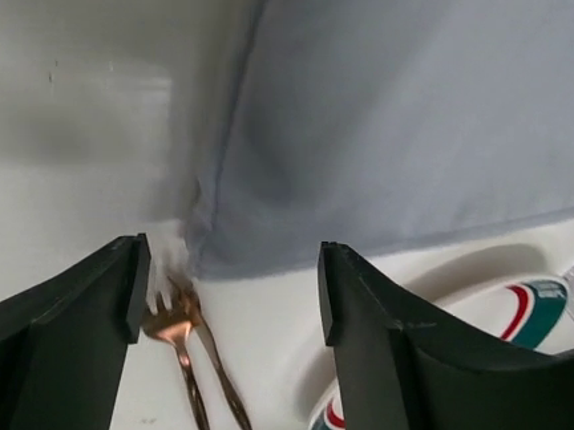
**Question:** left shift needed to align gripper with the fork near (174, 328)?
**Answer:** yes

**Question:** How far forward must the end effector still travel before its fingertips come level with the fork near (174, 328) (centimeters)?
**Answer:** 1.4 cm

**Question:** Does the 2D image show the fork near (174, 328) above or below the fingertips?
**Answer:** below

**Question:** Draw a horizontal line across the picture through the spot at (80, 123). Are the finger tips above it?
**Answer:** no

